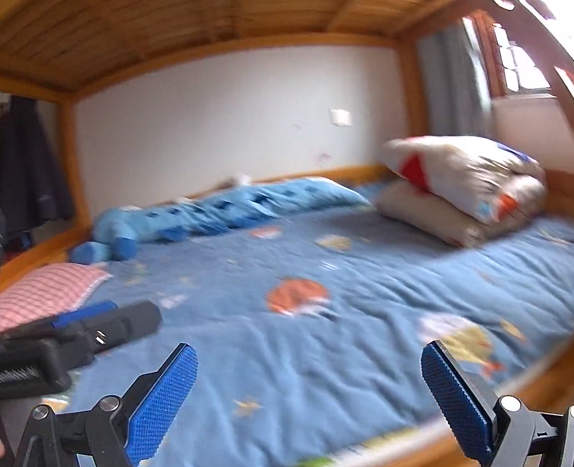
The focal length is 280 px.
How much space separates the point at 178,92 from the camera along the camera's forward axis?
1.32m

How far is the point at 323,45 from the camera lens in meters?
1.38

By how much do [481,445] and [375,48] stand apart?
188.4cm

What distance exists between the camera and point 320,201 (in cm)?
135.0

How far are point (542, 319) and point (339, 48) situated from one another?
1648 millimetres

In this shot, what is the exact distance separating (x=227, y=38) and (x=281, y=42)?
29.5cm

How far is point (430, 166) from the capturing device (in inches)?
30.92

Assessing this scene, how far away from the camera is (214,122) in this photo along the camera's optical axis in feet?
4.60

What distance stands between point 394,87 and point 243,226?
48.81 inches

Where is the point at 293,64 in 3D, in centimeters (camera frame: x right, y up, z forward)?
(1.7, 95.9, 138.6)

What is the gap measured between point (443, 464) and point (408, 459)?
81mm

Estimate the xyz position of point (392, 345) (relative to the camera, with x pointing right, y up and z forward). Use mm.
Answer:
(159, -168, 380)

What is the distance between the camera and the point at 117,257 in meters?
1.14

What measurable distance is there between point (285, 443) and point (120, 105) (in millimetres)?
1695

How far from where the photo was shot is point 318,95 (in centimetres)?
145.4

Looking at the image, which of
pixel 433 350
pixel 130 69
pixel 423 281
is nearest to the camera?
pixel 433 350

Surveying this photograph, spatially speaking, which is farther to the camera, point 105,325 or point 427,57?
point 427,57

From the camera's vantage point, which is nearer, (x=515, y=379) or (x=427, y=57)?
(x=515, y=379)

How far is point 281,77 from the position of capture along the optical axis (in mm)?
1398

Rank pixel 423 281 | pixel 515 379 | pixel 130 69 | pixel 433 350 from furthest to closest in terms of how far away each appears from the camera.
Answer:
pixel 130 69 > pixel 423 281 > pixel 515 379 > pixel 433 350

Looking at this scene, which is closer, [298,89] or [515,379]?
[515,379]

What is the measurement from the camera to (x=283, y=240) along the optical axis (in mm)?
1035

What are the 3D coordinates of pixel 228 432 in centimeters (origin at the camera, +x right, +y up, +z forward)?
(-7.7, -24.1, 28.0)
